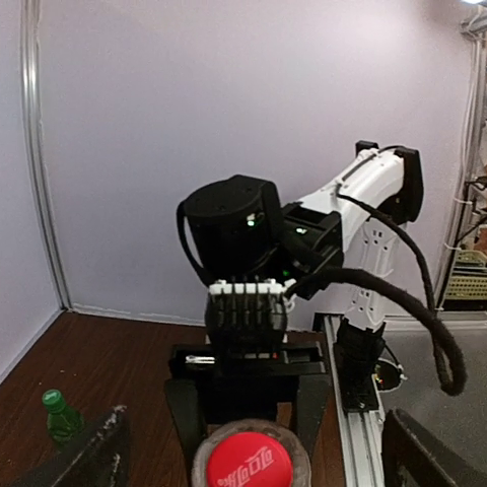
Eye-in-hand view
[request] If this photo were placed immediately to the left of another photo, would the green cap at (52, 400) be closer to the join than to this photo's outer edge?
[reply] No.
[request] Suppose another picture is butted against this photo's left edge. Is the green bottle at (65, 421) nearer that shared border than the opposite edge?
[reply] Yes.
